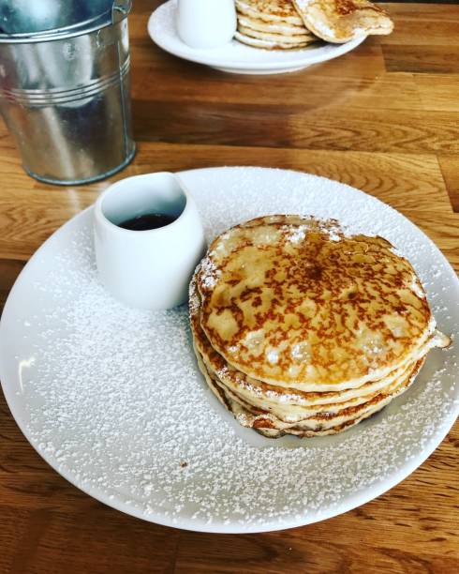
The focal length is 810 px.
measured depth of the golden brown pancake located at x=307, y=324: 40 cm.
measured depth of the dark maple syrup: 47 cm.
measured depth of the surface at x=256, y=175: 53 cm.
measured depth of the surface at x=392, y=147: 60 cm.
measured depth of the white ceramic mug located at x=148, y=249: 44 cm.
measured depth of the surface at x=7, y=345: 42 cm.
